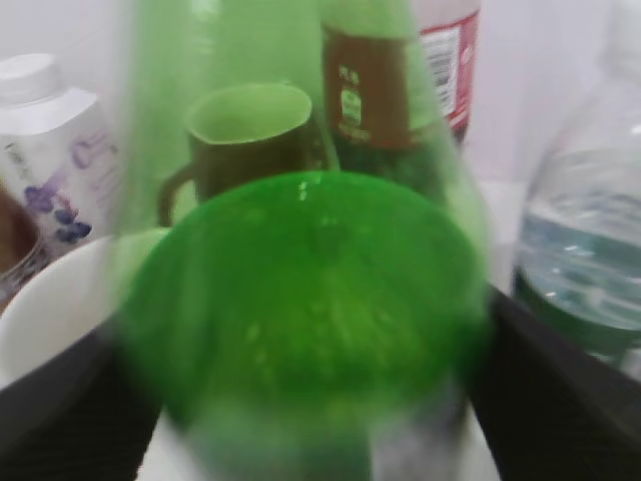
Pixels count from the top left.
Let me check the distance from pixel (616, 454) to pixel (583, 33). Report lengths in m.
approx 0.332m
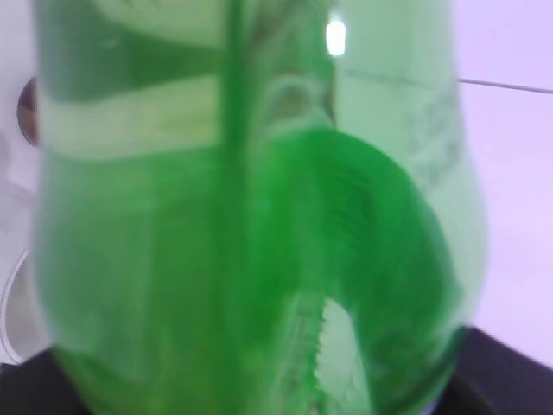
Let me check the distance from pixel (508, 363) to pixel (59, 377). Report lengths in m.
approx 0.069m
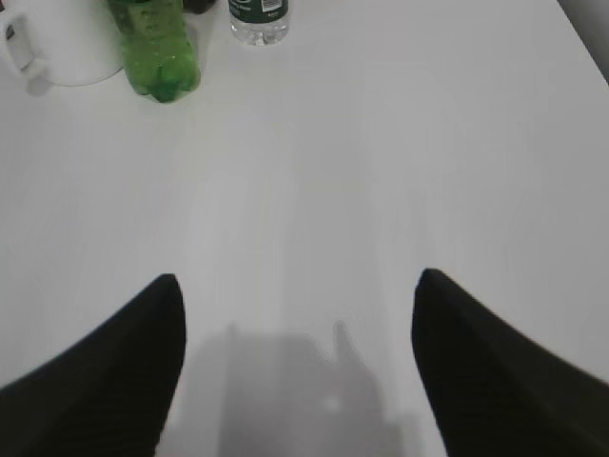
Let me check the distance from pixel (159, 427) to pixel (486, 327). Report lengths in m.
approx 0.072m
